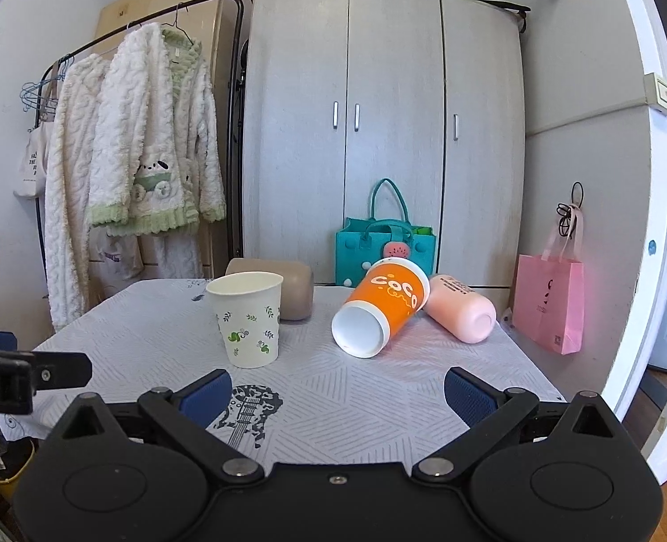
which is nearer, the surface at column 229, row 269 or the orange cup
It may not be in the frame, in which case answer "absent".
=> orange cup
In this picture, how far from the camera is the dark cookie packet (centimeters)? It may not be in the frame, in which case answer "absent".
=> absent
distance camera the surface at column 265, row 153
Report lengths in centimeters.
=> 104.3
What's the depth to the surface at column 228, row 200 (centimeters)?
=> 107.7
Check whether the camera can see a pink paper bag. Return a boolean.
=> True
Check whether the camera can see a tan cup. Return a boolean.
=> True
